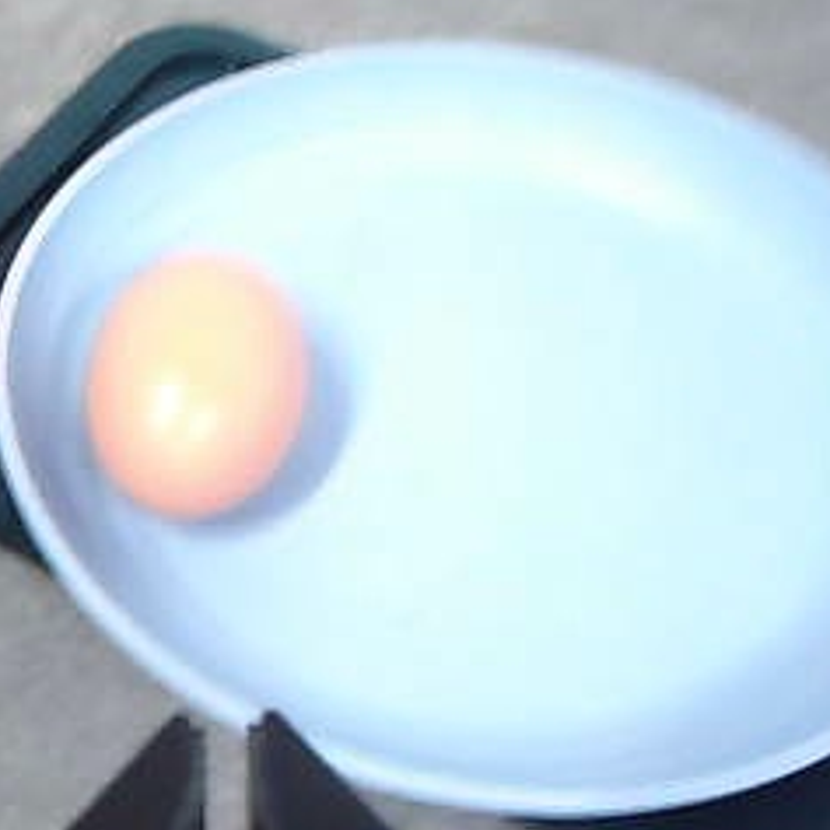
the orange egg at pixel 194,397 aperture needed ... 0.041 m
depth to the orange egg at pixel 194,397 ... 0.291 m
